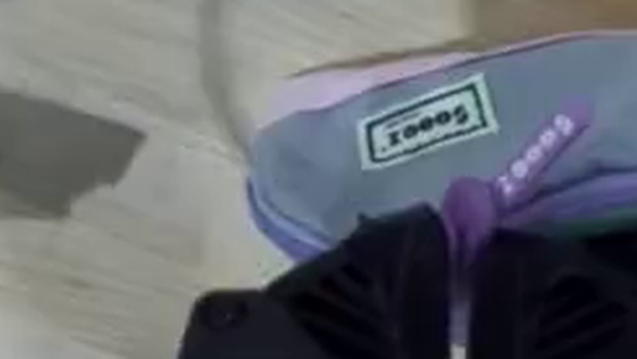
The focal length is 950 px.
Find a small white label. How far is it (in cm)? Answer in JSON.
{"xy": [448, 118], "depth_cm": 22.9}
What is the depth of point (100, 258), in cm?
33.5
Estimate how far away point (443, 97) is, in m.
0.233
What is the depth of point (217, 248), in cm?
33.3
